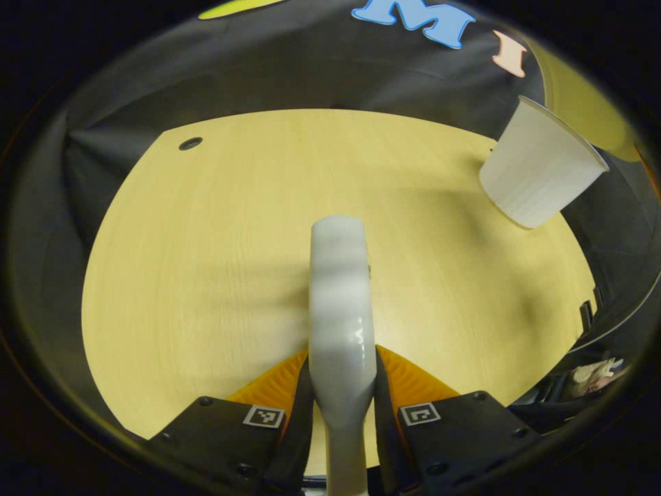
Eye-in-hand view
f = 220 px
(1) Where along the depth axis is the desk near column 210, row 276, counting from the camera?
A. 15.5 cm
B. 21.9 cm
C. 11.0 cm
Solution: B
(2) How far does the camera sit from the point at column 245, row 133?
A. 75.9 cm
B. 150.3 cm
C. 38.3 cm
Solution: C
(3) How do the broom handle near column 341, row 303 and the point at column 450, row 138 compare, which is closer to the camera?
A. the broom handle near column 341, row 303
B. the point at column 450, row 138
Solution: A
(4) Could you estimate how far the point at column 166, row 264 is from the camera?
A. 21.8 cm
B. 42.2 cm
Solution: A
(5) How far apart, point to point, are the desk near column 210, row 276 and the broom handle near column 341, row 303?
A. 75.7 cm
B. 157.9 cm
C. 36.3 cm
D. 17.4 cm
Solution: D
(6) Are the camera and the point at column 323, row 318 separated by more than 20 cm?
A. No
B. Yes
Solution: A
